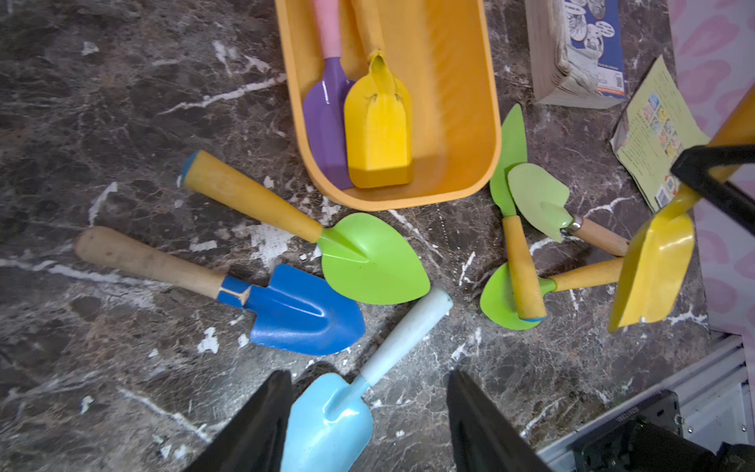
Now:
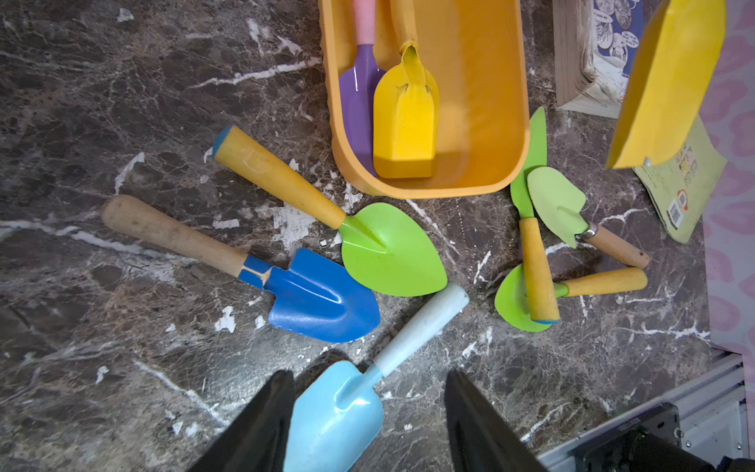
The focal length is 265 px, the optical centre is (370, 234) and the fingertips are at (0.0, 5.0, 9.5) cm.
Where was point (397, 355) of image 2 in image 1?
[384, 363]
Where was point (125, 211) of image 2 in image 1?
[98, 243]
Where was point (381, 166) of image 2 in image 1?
[356, 177]
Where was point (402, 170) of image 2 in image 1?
[378, 179]
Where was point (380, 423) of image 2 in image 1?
[370, 431]
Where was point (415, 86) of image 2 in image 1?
[385, 95]
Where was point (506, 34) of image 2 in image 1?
[473, 36]
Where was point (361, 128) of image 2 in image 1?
[334, 140]
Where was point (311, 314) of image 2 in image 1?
[293, 329]
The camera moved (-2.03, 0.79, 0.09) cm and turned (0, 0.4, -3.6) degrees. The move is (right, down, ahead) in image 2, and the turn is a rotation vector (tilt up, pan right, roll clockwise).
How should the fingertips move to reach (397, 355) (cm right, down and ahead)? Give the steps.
Same point in image 1: (384, 363)
Lens distortion: small
Corrected for the turn = (384, 363) rotated by (0, -0.4, 3.6) degrees = (374, 364)
Shift in x = 374 - 397 = -23 px
Pixels from centre = 374 - 370 = 4 px
Depth = (focal length * move right - pixels from centre * move ahead) / shift = (265 * (-2.03) - 4 * 0.09) / (-23) = (-537.95 - 0.36) / (-23) = -538.31 / (-23) = 23.4 cm
Right of the camera ≈ 2.5 cm
Down from the camera ≈ 10.0 cm
Offset = (right, down, depth) - fingertips = (2.5, 10.0, 23.4) - (0.0, 5.0, 9.5) = (2.5, 5.0, 13.9) cm
If I closed now, would that point be between the fingertips? no
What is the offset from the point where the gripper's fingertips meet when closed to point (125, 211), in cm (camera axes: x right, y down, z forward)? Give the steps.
Same point in image 1: (98, 243)
Lens distortion: small
Corrected for the turn = (98, 243) rotated by (0, -0.4, 3.6) degrees = (94, 226)
Shift in x = 94 - 125 = -31 px
Pixels from centre = 94 - 370 = -276 px
Depth = (focal length * move right - pixels from centre * move ahead) / shift = (265 * (-2.03) - (-276) * 0.09) / (-31) = (-537.95 - (-24.84)) / (-31) = -513.11 / (-31) = 16.6 cm
Right of the camera = (x - centre x) * depth / focal length = (125 - 370) * 16.6 / 265 = -15.3 cm
Down from the camera = (y - centre y) * depth / focal length = (211 - 234) * 16.6 / 265 = -1.4 cm
Offset = (right, down, depth) - fingertips = (-15.3, -1.4, 16.6) - (0.0, 5.0, 9.5) = (-15.3, -6.4, 7.1) cm
If I closed now, would that point be between the fingertips? no
